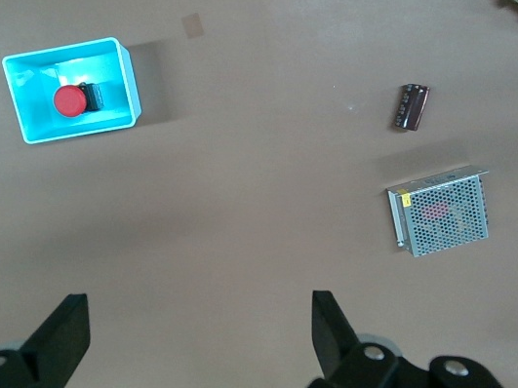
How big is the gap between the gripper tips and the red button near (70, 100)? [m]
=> About 0.359 metres.
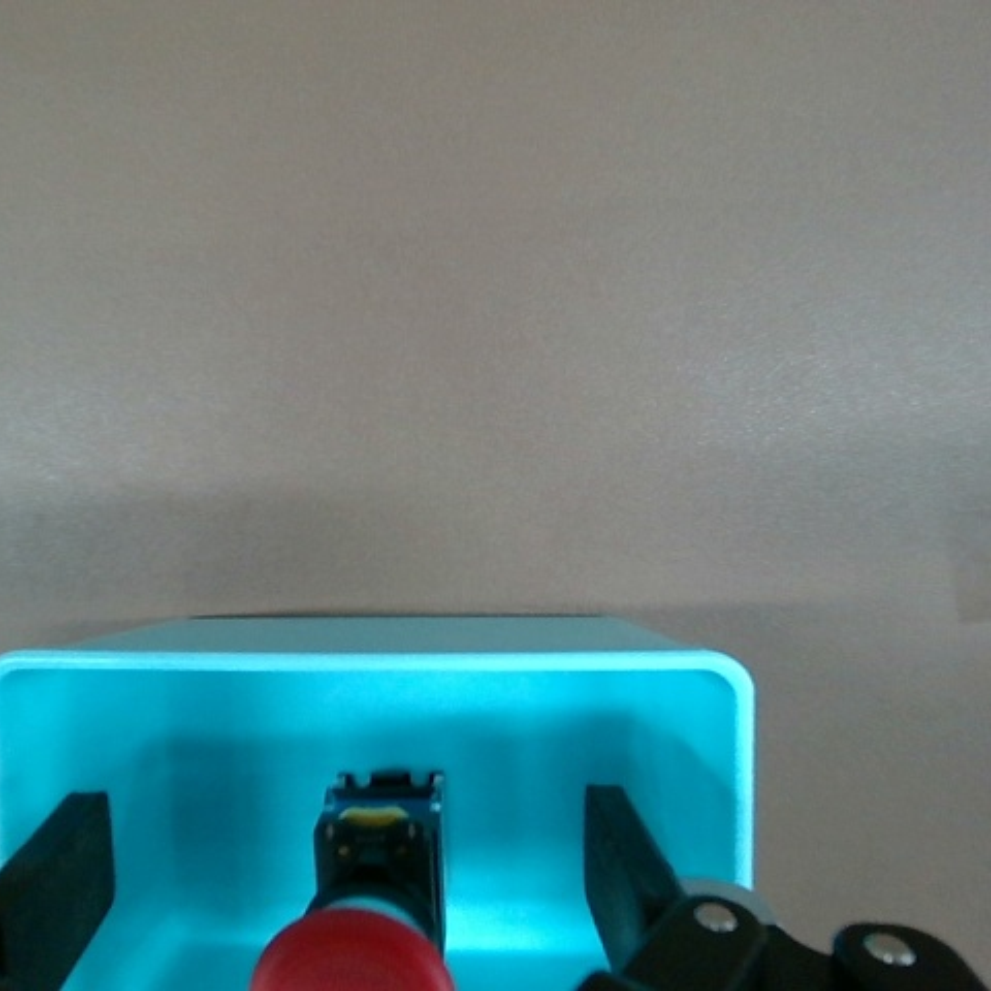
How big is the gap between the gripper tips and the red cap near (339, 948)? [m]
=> About 0.030 metres.
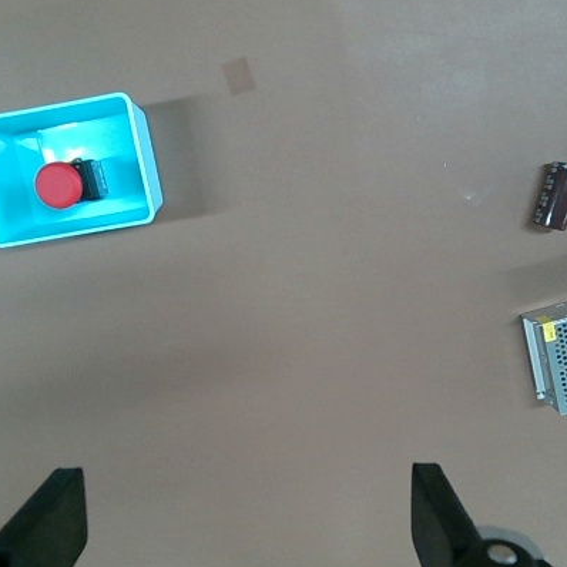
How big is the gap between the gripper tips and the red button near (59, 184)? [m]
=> About 0.360 metres.
